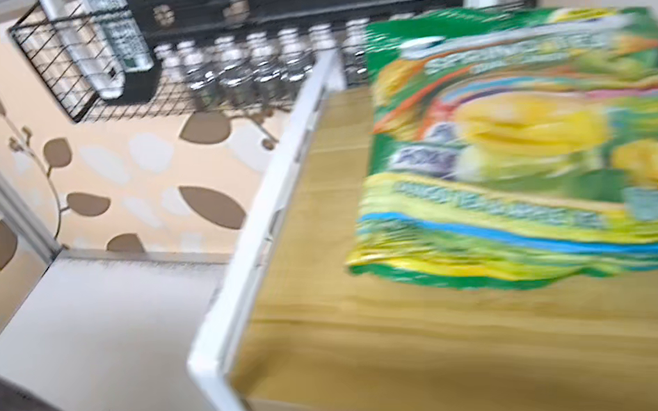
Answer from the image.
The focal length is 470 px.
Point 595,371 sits 14.5 centimetres from the camera.
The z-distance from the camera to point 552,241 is 16.2 centimetres.
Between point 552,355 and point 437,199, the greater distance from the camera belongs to point 437,199.
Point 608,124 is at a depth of 18.6 centimetres.
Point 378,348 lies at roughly 16.5 centimetres from the camera.
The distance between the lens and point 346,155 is 25.2 centimetres.
